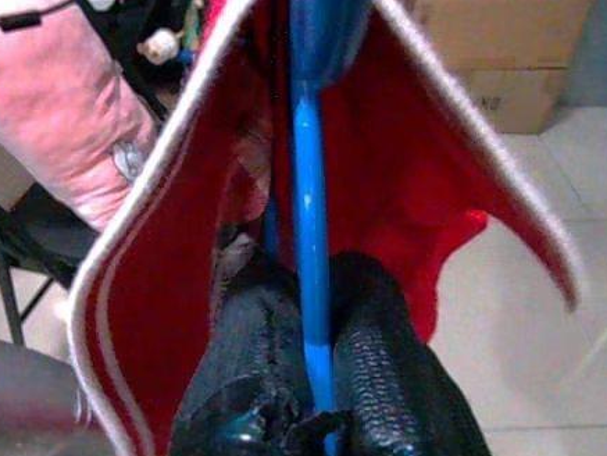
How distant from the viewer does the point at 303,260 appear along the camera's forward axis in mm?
74

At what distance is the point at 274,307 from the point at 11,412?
0.389 metres

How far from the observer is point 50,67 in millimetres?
729

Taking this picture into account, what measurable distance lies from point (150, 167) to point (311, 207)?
0.094ft

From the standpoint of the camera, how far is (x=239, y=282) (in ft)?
0.271

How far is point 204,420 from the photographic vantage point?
61 mm

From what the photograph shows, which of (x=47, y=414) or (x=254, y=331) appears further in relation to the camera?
(x=47, y=414)

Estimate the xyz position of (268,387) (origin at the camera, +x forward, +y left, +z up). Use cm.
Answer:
(6.3, 0.4, -1.8)

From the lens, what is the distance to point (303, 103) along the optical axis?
7.9 cm

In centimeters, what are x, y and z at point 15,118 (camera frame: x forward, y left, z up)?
(71.1, 37.4, 14.3)

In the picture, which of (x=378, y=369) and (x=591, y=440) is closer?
(x=378, y=369)

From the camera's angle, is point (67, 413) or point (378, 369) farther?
point (67, 413)

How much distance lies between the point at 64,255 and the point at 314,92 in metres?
0.806

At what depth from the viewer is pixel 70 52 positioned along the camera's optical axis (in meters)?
0.757

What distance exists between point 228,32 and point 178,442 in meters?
0.057

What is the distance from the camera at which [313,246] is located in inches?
2.93

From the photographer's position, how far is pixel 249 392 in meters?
0.062

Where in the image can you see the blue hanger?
[307,174]
